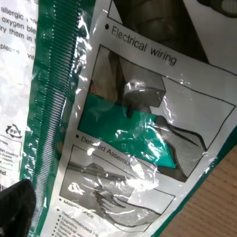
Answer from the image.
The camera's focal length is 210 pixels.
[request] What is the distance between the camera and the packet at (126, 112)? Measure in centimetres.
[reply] ~8.2 centimetres
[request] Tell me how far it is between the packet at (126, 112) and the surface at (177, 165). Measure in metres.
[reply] ~0.032 metres
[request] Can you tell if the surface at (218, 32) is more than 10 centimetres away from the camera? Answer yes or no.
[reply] no
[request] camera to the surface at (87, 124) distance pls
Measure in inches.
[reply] ~3.5 inches
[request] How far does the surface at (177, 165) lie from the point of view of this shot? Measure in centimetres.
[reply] ~8.9 centimetres
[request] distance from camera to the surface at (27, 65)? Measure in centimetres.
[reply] ~8.6 centimetres
